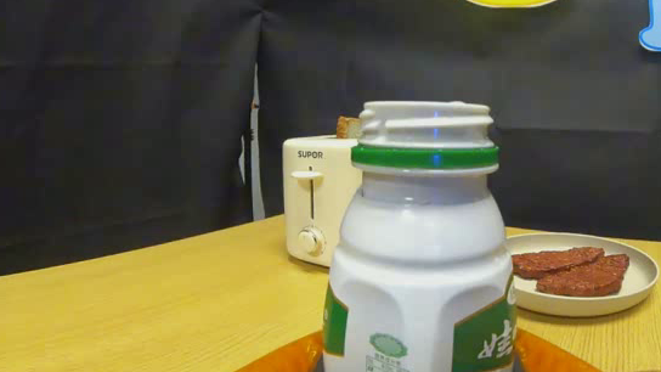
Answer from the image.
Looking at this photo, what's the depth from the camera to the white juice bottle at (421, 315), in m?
about 0.088m

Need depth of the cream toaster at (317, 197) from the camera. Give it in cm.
about 42.7cm

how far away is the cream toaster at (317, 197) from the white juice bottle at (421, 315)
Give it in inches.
about 13.5in

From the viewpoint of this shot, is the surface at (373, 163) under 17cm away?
yep

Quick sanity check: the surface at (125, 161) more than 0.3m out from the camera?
yep

